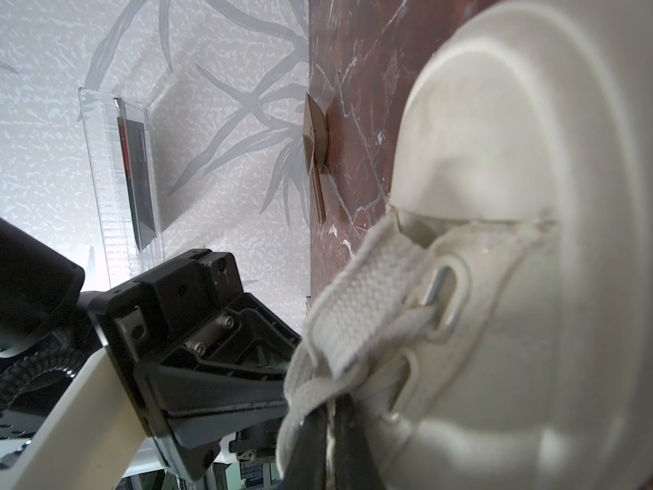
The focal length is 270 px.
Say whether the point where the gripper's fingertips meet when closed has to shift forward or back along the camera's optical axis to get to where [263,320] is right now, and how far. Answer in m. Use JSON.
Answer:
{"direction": "forward", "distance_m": 0.059}

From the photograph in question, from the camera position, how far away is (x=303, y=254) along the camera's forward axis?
0.707 meters

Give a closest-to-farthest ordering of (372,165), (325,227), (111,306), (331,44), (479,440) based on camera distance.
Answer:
(479,440), (111,306), (372,165), (331,44), (325,227)

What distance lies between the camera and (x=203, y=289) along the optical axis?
157 millimetres

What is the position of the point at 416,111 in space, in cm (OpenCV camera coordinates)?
(2.6, -3.6, 8.0)

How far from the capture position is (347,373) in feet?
0.275

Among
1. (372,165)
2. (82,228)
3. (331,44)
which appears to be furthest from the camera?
(82,228)

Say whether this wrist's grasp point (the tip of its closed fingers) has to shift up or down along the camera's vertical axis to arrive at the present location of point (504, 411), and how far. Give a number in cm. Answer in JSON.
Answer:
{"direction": "up", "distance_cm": 1.7}

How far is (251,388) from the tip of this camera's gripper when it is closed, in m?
0.040

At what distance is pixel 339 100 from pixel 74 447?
0.356 meters

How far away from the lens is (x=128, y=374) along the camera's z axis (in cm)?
13.0

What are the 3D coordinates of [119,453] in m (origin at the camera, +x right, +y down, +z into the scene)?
(-0.094, 0.089, 0.125)

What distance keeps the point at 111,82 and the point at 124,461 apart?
65.2 centimetres

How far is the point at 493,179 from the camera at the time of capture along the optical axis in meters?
0.057

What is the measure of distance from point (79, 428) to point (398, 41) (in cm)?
26.1

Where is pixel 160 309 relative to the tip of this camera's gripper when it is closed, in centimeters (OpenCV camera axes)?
(-8.1, -2.1, 4.3)

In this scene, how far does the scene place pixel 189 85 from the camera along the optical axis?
1.856 feet

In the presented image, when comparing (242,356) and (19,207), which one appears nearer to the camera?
(242,356)

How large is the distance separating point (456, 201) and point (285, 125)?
0.617m

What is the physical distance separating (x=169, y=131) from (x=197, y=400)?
60.5cm

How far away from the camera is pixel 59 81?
0.520m

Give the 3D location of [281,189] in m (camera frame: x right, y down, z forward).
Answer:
(-0.106, -0.123, 0.655)

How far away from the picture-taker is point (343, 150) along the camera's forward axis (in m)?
0.339

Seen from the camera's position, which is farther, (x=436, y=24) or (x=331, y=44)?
(x=331, y=44)

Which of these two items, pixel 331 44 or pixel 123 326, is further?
pixel 331 44

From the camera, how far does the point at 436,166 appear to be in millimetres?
71
